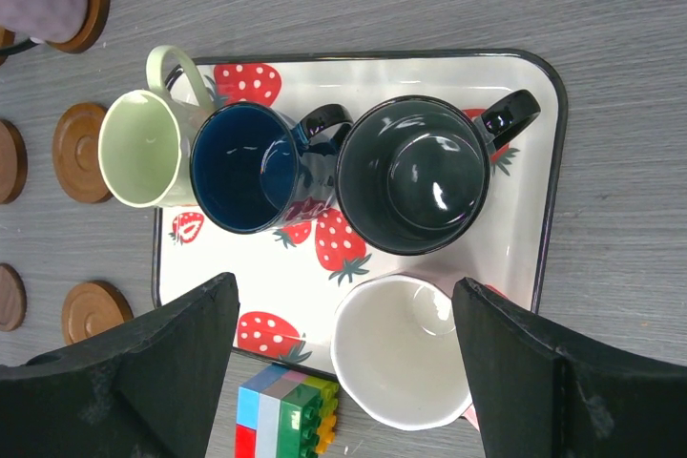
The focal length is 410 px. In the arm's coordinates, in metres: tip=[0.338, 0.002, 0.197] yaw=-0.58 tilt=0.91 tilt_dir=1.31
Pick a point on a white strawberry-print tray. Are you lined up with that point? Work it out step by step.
White strawberry-print tray: at (297, 266)
Spot straight below the gripper: (406, 262)
Gap right in the image ~ -0.123 m
Gap up in the image ~ -0.016 m
Image right, in the arm's axes = (cos(yaw), sin(yaw)) = (cos(-0.58), sin(-0.58)) = (0.836, -0.548)
Image up, in the arm's axes = (-sin(yaw), cos(yaw)) = (0.548, 0.836)
Move = gap right * image right + gap up * image up = -0.123 * (0.836, -0.548) + (-0.016) * (0.548, 0.836) = (-0.112, 0.054) m
New position = tip + move = (0.338, 0.002) + (-0.112, 0.054) = (0.226, 0.056) m
Length of the move = sqrt((-0.112)**2 + 0.054**2) = 0.124 m
Lined up (within 0.02 m)? 0.124 >= 0.02, so no
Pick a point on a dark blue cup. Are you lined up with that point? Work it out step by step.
Dark blue cup: at (263, 159)
Spot straight below the gripper: (406, 262)
Gap right in the image ~ -0.137 m
Gap up in the image ~ 0.074 m
Image right, in the arm's axes = (cos(yaw), sin(yaw)) = (cos(-0.58), sin(-0.58)) = (0.836, -0.548)
Image up, in the arm's axes = (-sin(yaw), cos(yaw)) = (0.548, 0.836)
Move = gap right * image right + gap up * image up = -0.137 * (0.836, -0.548) + 0.074 * (0.548, 0.836) = (-0.074, 0.137) m
New position = tip + move = (0.338, 0.002) + (-0.074, 0.137) = (0.264, 0.139) m
Length of the move = sqrt((-0.074)**2 + 0.137**2) = 0.156 m
Lined up (within 0.02 m)? 0.156 >= 0.02, so no
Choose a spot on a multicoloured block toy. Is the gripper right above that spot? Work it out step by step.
Multicoloured block toy: at (285, 400)
Spot straight below the gripper: (406, 262)
Gap right in the image ~ -0.104 m
Gap up in the image ~ -0.112 m
Image right, in the arm's axes = (cos(yaw), sin(yaw)) = (cos(-0.58), sin(-0.58)) = (0.836, -0.548)
Image up, in the arm's axes = (-sin(yaw), cos(yaw)) = (0.548, 0.836)
Move = gap right * image right + gap up * image up = -0.104 * (0.836, -0.548) + (-0.112) * (0.548, 0.836) = (-0.148, -0.037) m
New position = tip + move = (0.338, 0.002) + (-0.148, -0.037) = (0.190, -0.035) m
Length of the move = sqrt((-0.148)**2 + (-0.037)**2) = 0.153 m
Lined up (within 0.02 m)? 0.153 >= 0.02, so no
